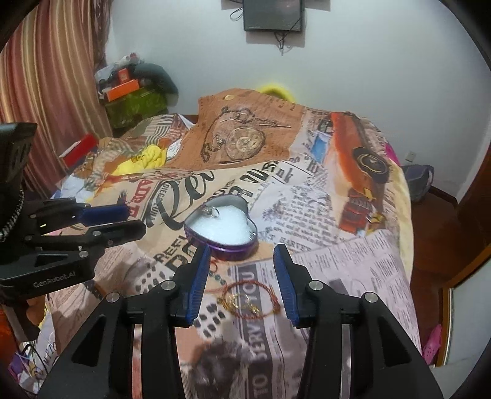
Query: In this picture, how far from the camera is the purple tin? In millimeters, please.
Result: Depth: 233 mm.
Query: How wide do my fingers need to spread to hold the purple tin? In millimeters, please.
Result: Around 93 mm across.
